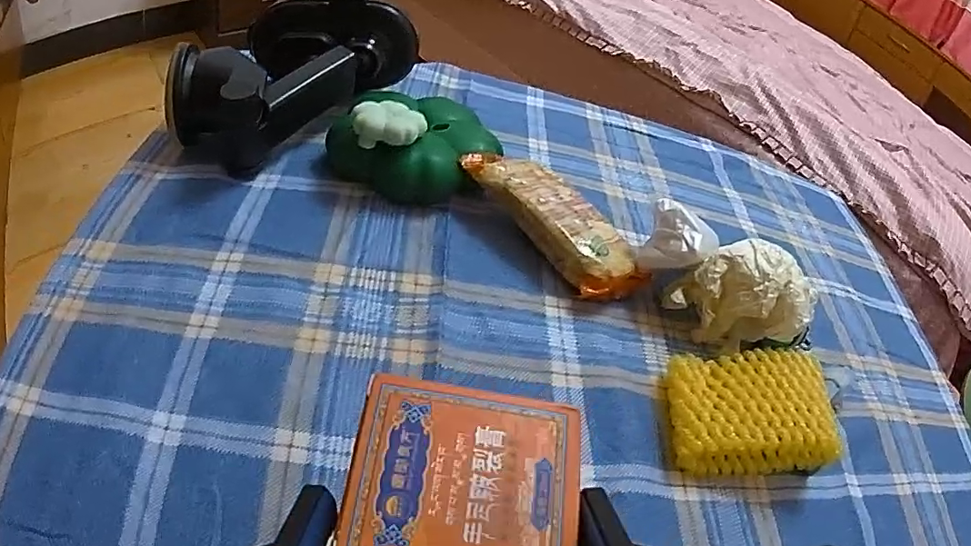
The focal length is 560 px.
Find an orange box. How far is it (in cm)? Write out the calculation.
Pixel: (459, 507)
Endpoints: (347, 484), (576, 522)
Apparent size = √((576 − 347)² + (522 − 484)²) = 232 px
Real size ≈ 4.6 cm
Depth = focal length × real size ÷ apparent size = 560 × 4.6 ÷ 232 = 11.1 cm
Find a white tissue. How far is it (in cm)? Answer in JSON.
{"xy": [752, 290], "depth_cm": 23.2}
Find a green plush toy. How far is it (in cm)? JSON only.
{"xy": [404, 154], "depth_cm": 26.4}
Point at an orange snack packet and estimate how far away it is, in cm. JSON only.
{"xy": [550, 212], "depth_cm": 25.9}
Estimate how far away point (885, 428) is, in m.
0.252
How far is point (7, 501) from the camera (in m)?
0.147
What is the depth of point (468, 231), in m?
0.277
